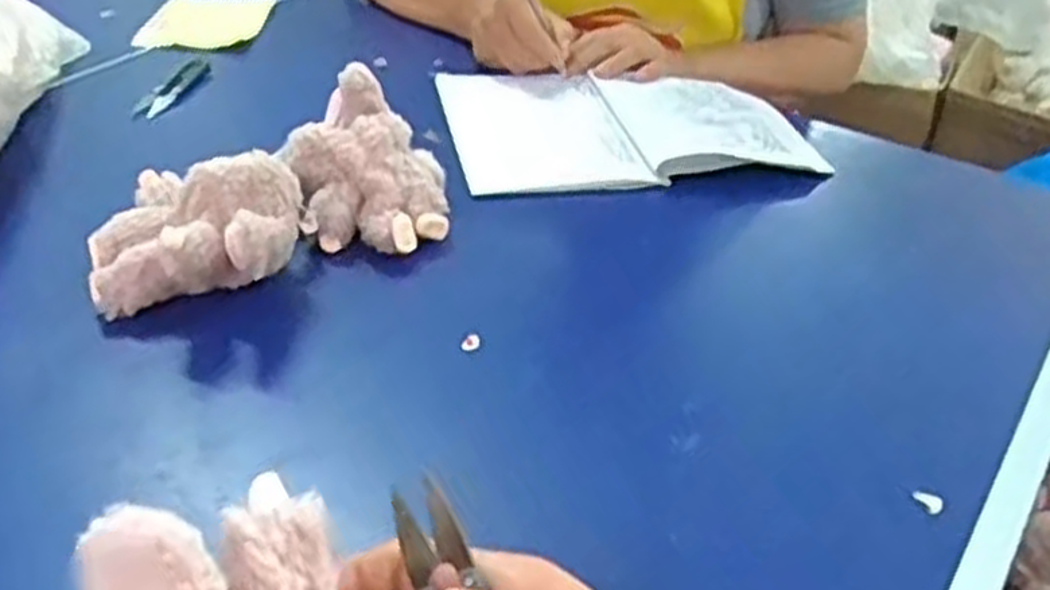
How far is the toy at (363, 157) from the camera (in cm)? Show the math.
Opposite edges: (353, 61), (436, 241)
Physical size ≈ 12.7 cm
Size in the image = √((436 − 353)² + (241 − 61)²) = 198 px
Focal length ≈ 1070 px
Depth = focal length × physical size ÷ size in the image = 1070 × 12.7 ÷ 198 = 68.6 cm
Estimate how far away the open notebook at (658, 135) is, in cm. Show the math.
Opposite edges: (452, 142), (809, 142)
Physical size ≈ 27.6 cm
Size in the image = 809 − 452 = 357 px
Depth = focal length × physical size ÷ size in the image = 1070 × 27.6 ÷ 357 = 82.7 cm
